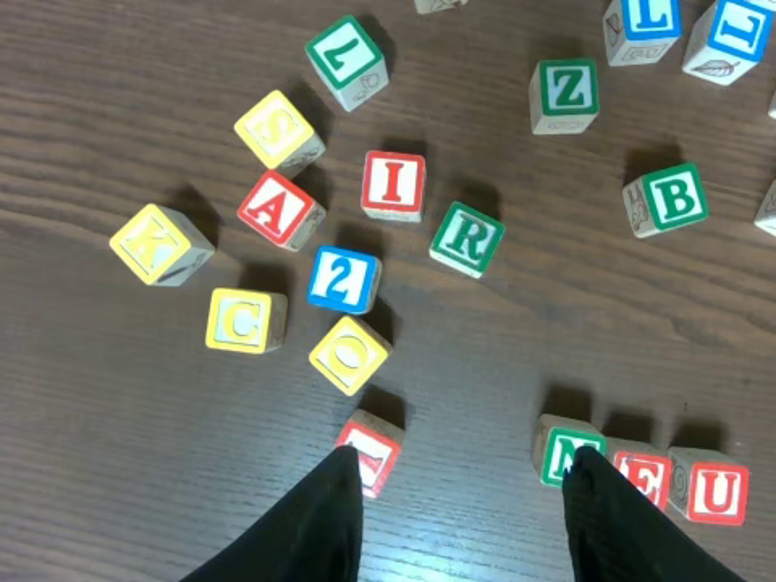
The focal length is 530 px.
**Question:** Quick check: is the yellow block at x=274, y=130 less than 1 cm wide? Reply YES or NO.
**Answer:** NO.

**Question:** The gripper's maximum opening is 2 cm. Is the cube at x=346, y=57 narrow enough to go between the fingers? Reply YES or NO.
**Answer:** NO.

**Question:** Along the camera's axes, how far is it from the cube at x=346, y=57 to the yellow block at x=274, y=130 in each of left/right, up/down and forward/back?
**Answer:** Left by 3.6 cm, down by 3.7 cm, back by 0.2 cm.

